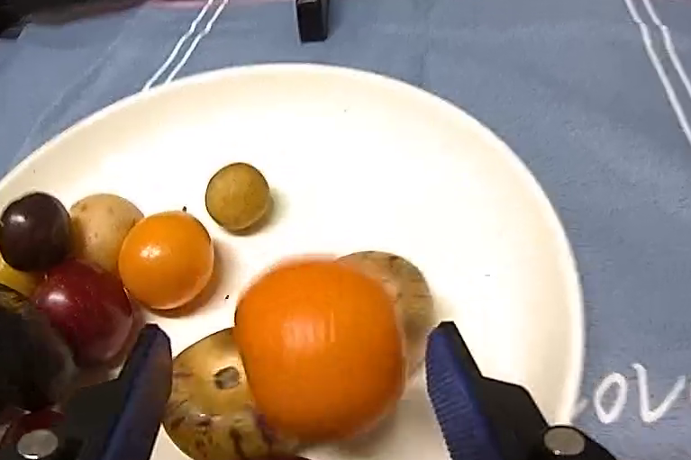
The orange at 320,360 stays where it is. Does the tan speckled fruits need to be moved left or right to reach it?
Right
Based on the photo, is the orange at 320,360 narrow enough to grip with fingers that open to 3 inches? Return a boolean.
True
